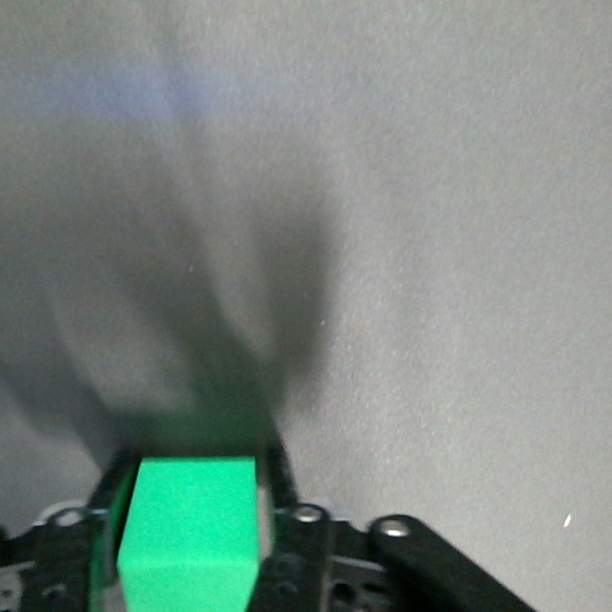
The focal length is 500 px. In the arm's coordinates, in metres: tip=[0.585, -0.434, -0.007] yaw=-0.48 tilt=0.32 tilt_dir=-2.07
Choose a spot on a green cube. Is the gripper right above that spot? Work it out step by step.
Green cube: at (188, 553)
Going straight down, the gripper lands at: (202, 497)
Offset right in the image ≈ 0.000 m
Offset up in the image ≈ 0.024 m, ignoring height (the point only appears below the landing spot because of the viewpoint)
Image right, in the arm's axes = (cos(yaw), sin(yaw)) = (cos(-0.48), sin(-0.48)) = (0.887, -0.462)
Image up, in the arm's axes = (-sin(yaw), cos(yaw)) = (0.462, 0.887)
Move = offset right × image right + offset up × image up = 0.000 × (0.887, -0.462) + 0.024 × (0.462, 0.887) = (0.011, 0.021) m
New position = tip + move = (0.585, -0.434) + (0.011, 0.021) = (0.596, -0.413) m
Distance to move = √(0.011² + 0.021²) = 0.024 m
Lined up (within 0.02 m)? 0.024 ≥ 0.02, so no
